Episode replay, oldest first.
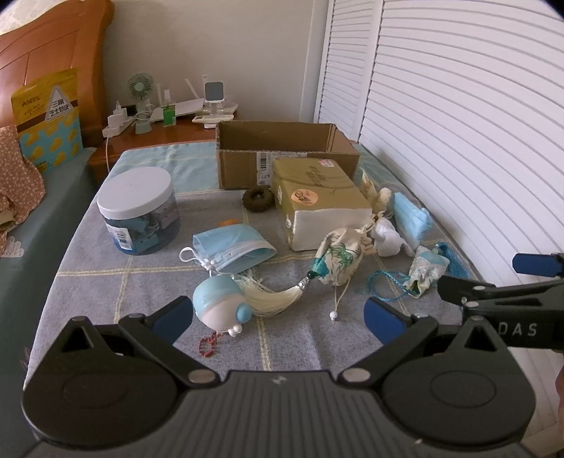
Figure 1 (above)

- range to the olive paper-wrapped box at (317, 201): 28.8 centimeters.
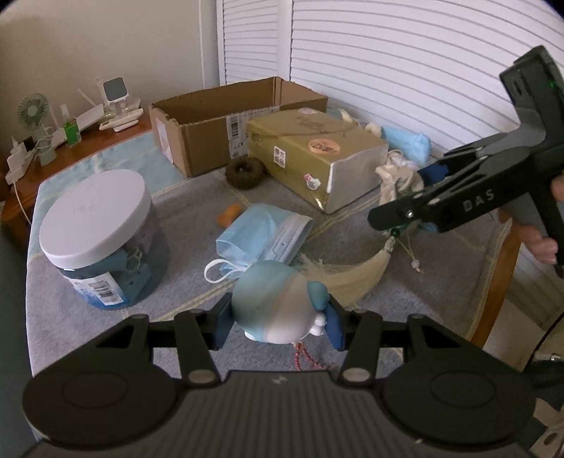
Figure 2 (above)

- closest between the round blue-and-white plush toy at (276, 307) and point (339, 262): The round blue-and-white plush toy at (276, 307).
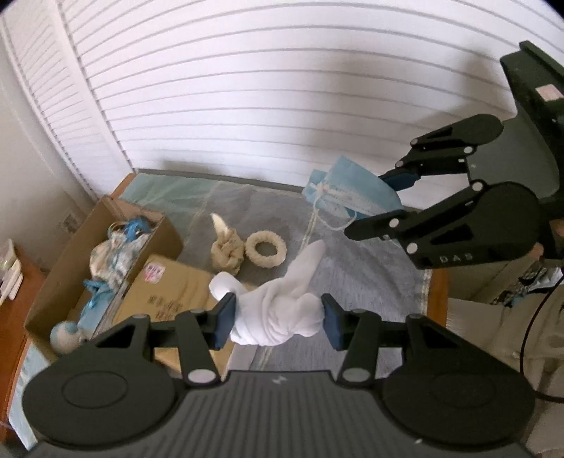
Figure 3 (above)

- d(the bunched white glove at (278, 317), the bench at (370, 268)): 17.9 centimeters.
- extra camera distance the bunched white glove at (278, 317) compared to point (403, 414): 8.7 centimeters.
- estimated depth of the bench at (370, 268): 27.8 centimeters.
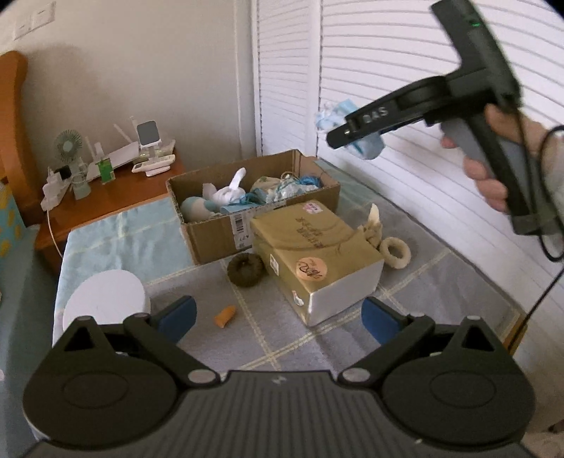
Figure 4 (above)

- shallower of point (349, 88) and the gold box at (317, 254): The gold box at (317, 254).
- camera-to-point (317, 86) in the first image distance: 96.5 centimeters.
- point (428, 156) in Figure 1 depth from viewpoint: 40.7 centimeters.
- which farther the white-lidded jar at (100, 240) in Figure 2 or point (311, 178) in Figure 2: Point (311, 178) in Figure 2.
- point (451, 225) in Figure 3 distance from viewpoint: 12.8 centimeters.
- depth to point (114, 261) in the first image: 27.7 centimeters.
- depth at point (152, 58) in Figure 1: 76.3 centimeters.
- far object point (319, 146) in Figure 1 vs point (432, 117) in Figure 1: Point (319, 146) in Figure 1.
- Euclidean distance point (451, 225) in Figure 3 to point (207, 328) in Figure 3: 13.8 centimeters.
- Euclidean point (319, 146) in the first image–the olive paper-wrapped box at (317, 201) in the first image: 26.7 centimeters.
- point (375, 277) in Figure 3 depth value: 27.0 centimeters.
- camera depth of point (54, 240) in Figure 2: 13.1 centimeters.
